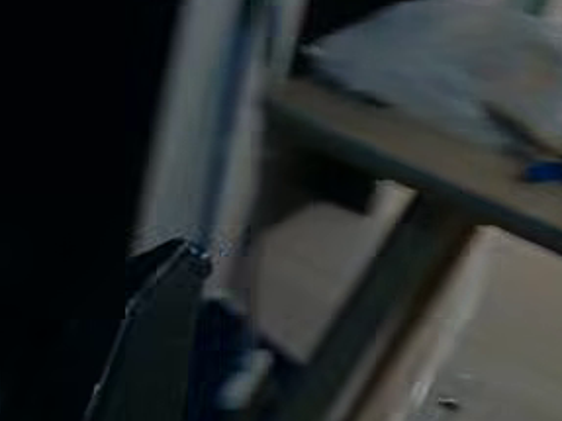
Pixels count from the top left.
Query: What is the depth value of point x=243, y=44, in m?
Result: 1.107 m
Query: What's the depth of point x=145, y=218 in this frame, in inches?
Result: 42.6 in
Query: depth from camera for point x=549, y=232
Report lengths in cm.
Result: 57.8 cm
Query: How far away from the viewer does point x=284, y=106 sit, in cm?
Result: 66.7 cm
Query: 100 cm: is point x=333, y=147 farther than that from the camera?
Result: no
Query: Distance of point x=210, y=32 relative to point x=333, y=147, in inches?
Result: 17.3 in
